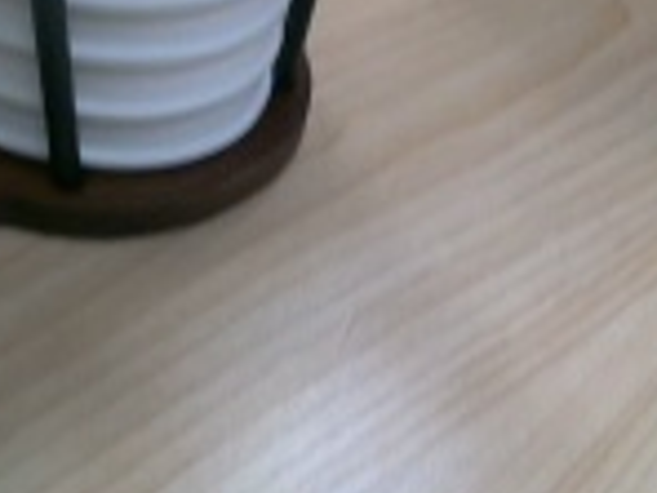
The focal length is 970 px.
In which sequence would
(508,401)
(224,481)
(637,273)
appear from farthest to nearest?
(637,273) → (508,401) → (224,481)

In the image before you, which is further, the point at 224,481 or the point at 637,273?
the point at 637,273

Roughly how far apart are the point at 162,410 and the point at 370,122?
0.348 feet

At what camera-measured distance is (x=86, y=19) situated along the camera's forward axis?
0.611 ft

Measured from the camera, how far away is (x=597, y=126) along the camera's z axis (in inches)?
10.93

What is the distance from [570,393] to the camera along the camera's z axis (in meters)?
0.212

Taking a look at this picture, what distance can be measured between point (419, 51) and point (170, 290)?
0.120 m

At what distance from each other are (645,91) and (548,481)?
0.477 feet

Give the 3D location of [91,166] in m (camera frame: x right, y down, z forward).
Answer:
(-0.053, -0.018, 0.215)

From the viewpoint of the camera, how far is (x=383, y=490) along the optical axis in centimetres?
18.9

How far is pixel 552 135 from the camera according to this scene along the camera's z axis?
27.1 cm

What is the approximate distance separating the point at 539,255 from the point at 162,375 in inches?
3.84

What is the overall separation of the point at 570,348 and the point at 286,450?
7.1 centimetres

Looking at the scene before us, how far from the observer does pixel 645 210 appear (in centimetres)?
25.6

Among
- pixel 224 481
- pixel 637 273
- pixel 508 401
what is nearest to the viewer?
pixel 224 481

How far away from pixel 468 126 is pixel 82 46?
0.118 m

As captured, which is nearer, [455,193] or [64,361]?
[64,361]

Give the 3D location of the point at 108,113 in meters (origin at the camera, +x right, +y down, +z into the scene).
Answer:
(-0.047, -0.029, 0.204)

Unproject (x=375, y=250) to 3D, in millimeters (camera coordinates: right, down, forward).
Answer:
(11, 1, 231)

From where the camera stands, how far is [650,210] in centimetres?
25.6

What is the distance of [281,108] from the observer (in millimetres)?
243

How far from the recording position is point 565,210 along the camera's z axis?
251mm
